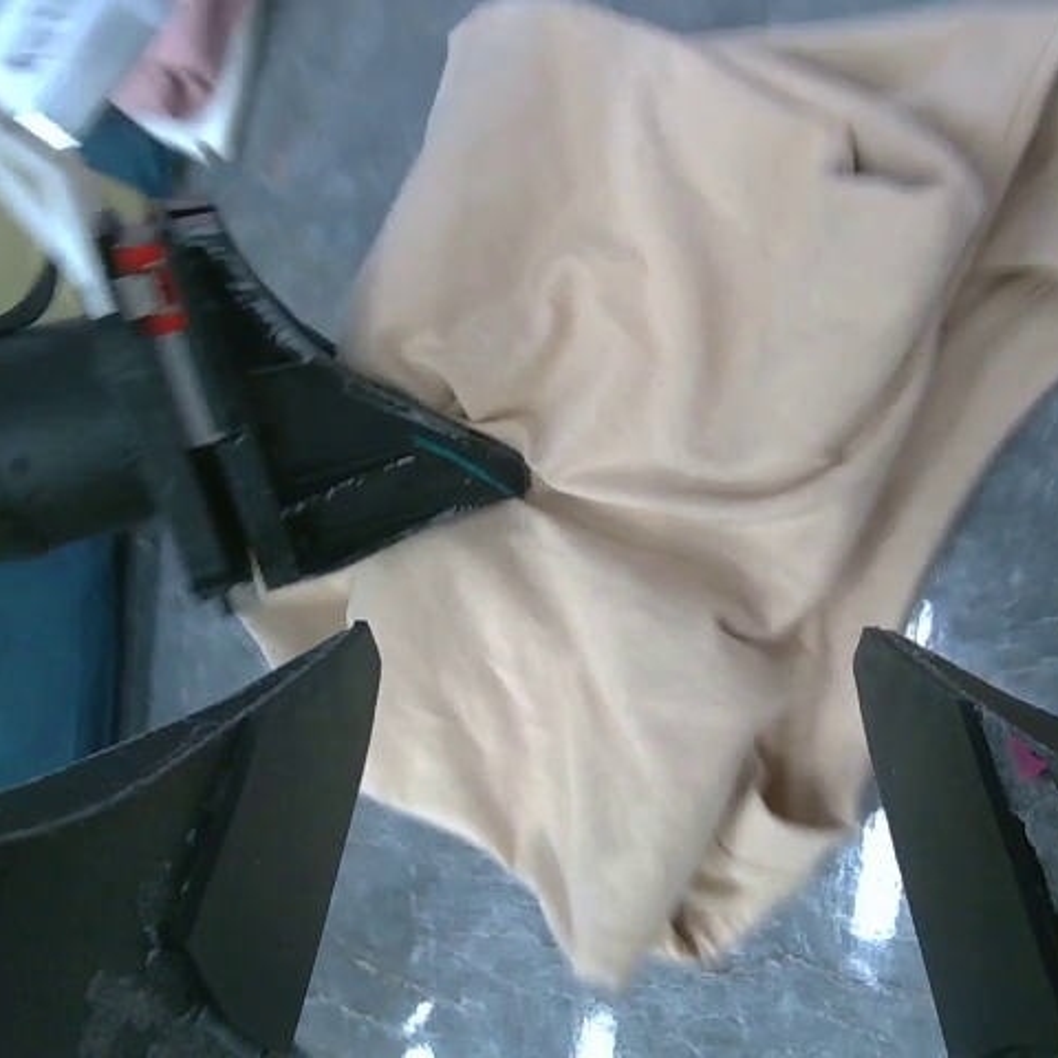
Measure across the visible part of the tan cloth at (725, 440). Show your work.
True size ≈ 18.1 cm
Edge pixels: (356, 303), (948, 524)
Size in the image = sqrt((948 - 356)^2 + (524 - 303)^2) = 632 px
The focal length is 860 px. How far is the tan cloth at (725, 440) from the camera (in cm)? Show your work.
Depth = focal length * true size / size in the image = 860 * 18.1 / 632 = 24.6 cm
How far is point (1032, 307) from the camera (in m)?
0.218
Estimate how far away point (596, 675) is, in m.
0.253
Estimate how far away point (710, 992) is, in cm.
28.1
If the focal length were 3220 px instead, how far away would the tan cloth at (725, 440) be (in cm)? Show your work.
Depth = focal length * true size / size in the image = 3220 * 18.1 / 632 = 92.2 cm
